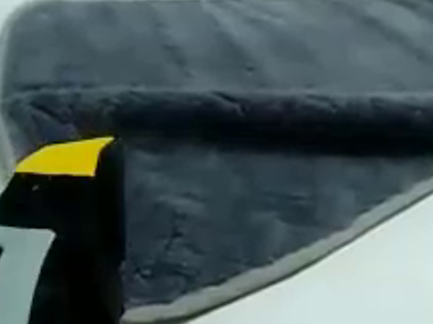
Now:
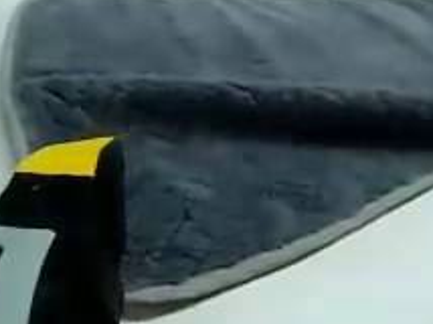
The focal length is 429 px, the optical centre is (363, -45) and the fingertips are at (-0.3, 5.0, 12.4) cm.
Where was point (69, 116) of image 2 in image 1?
[58, 132]
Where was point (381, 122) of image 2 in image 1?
[375, 129]
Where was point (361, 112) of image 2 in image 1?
[354, 120]
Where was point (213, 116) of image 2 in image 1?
[203, 127]
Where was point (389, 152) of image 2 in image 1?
[384, 160]
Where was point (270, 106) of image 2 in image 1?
[259, 116]
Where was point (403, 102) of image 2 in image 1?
[397, 108]
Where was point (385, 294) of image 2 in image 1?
[380, 308]
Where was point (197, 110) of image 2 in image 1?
[185, 122]
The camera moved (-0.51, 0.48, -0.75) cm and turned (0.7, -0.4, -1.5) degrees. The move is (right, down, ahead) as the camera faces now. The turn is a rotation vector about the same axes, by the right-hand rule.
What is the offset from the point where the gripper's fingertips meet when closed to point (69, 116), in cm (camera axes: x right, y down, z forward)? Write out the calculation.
Same point in image 1: (58, 132)
Lens distortion: too large to triangulate
Estimated depth ≈ 17.9 cm
Right of the camera ≈ -15.8 cm
Down from the camera ≈ 8.7 cm
From the fingertips = (right, down, depth) - fingertips = (-15.8, 8.7, 17.9) - (-0.3, 5.0, 12.4) = (-15.5, 3.7, 5.5) cm
If I closed now, would that point be between the fingertips? no
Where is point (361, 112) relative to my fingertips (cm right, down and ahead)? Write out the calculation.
Same point in image 1: (354, 120)
Lens distortion: noticeable, but triangulation still works here
Corrected for the turn = (354, 120) rotated by (-0.7, 0.4, 1.5) degrees = (353, 126)
Disparity in y = 126 - 112 = 14 px
Pixels from centre = 126 - (-45) = 171 px
Depth = (focal length · move down - pixels from centre · move ahead) / disparity = (429 · 0.48 - 171 · (-0.75)) / 14 = (205.92 - (-128.25)) / 14 = 334.17 / 14 = 23.9 cm
Right of the camera ≈ -0.2 cm
Down from the camera ≈ 9.2 cm
From the fingertips = (right, down, depth) - fingertips = (-0.2, 9.2, 23.9) - (-0.3, 5.0, 12.4) = (0.1, 4.2, 11.5) cm
If I closed now, would that point be between the fingertips? no
